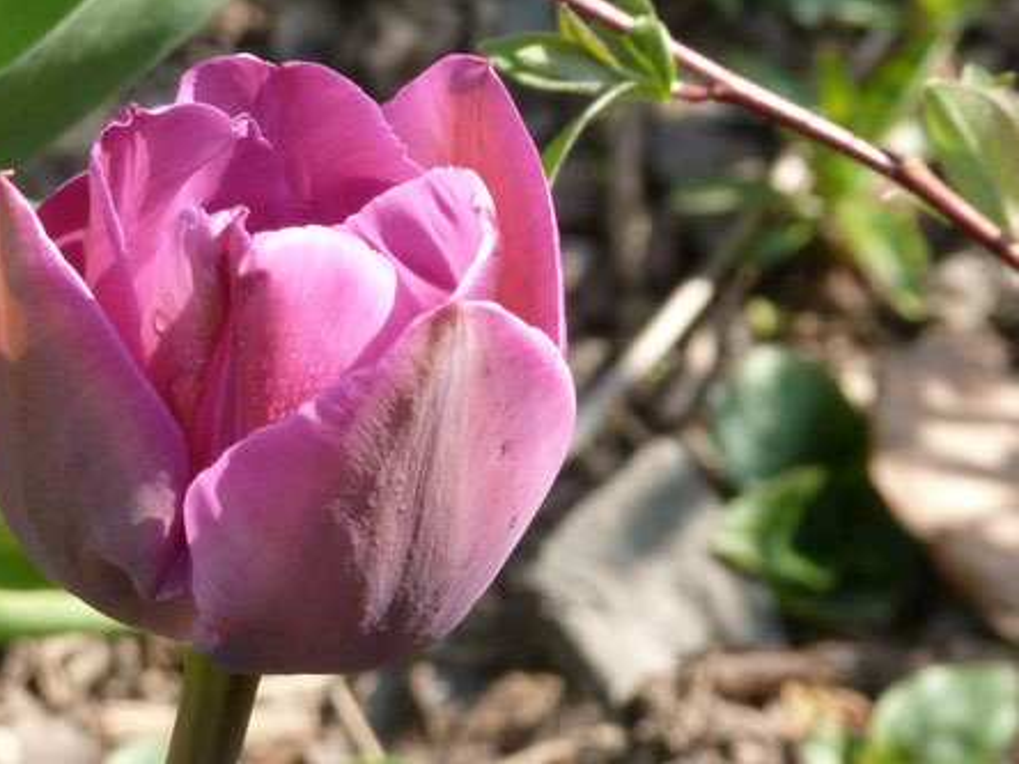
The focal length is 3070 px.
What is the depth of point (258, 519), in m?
0.255
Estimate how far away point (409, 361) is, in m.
0.250
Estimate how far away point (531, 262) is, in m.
0.263
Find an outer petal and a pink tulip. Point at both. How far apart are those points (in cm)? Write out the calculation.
Outer petal: pixel (69, 425), depth ≈ 25.8 cm
Pink tulip: pixel (276, 361), depth ≈ 26.0 cm
Offset across the image ≈ 1.8 cm
Depth offset = 26.0 − 25.8 = 0.2 cm
Total distance = √(offset across the image² + depth offset²) = √(1.8² + 0.2²) = 1.8 cm
